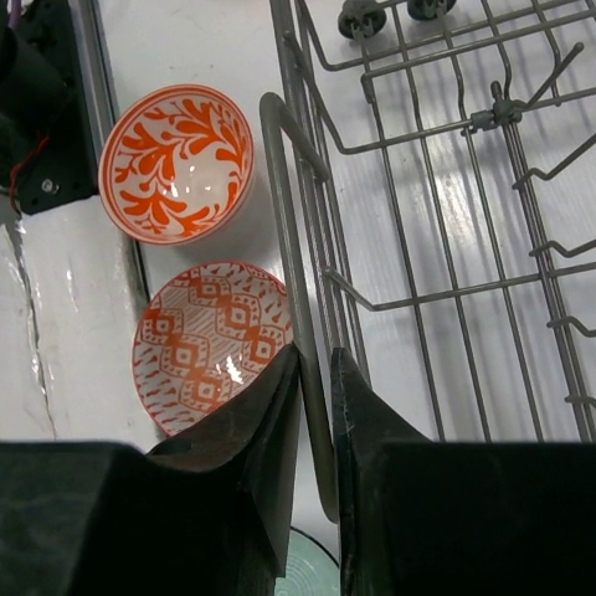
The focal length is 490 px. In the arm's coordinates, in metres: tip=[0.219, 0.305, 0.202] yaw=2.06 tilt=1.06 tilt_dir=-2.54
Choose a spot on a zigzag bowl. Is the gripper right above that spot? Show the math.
Zigzag bowl: at (211, 348)
Where the gripper would land: (385, 369)
Error right in the picture ≈ -0.124 m
Error up in the picture ≈ 0.015 m
Picture right, in the arm's axes = (cos(yaw), sin(yaw)) = (cos(2.06), sin(2.06)) = (-0.470, 0.883)
Picture up, in the arm's axes = (-sin(yaw), cos(yaw)) = (-0.883, -0.470)
Move = error right · picture right + error up · picture up = -0.124 · (-0.470, 0.883) + 0.015 · (-0.883, -0.470) = (0.045, -0.117) m
New position = tip + move = (0.219, 0.305) + (0.045, -0.117) = (0.264, 0.188) m
Length of the move = √(0.045² + (-0.117)²) = 0.125 m
Lined up (within 0.02 m)? 0.125 ≥ 0.02, so no
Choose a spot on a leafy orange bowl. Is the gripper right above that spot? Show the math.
Leafy orange bowl: at (174, 162)
Where the gripper would land: (385, 369)
Error right in the picture ≈ -0.158 m
Error up in the picture ≈ 0.159 m
Picture right, in the arm's axes = (cos(yaw), sin(yaw)) = (cos(2.06), sin(2.06)) = (-0.470, 0.883)
Picture up, in the arm's axes = (-sin(yaw), cos(yaw)) = (-0.883, -0.470)
Move = error right · picture right + error up · picture up = -0.158 · (-0.470, 0.883) + 0.159 · (-0.883, -0.470) = (-0.066, -0.214) m
New position = tip + move = (0.219, 0.305) + (-0.066, -0.214) = (0.153, 0.091) m
Length of the move = √((-0.066)² + (-0.214)²) = 0.224 m
Lined up (within 0.02 m)? 0.224 ≥ 0.02, so no
